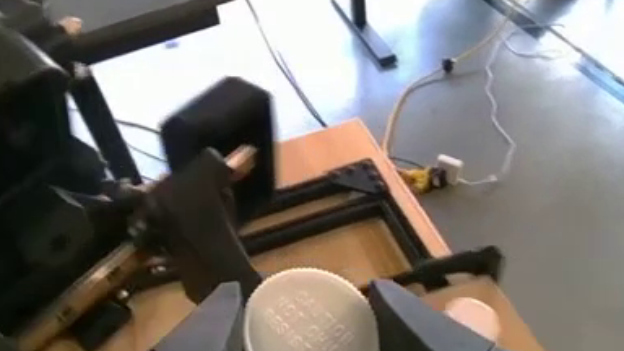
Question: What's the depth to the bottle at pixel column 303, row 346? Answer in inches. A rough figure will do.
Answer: 4 inches

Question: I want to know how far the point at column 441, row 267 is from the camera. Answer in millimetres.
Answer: 368 millimetres

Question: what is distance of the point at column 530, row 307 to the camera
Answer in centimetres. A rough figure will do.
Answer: 145 centimetres

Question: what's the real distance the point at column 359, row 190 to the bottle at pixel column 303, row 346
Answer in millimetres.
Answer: 545 millimetres

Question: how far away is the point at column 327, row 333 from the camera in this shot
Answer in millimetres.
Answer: 96 millimetres

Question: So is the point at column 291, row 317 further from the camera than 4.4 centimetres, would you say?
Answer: yep

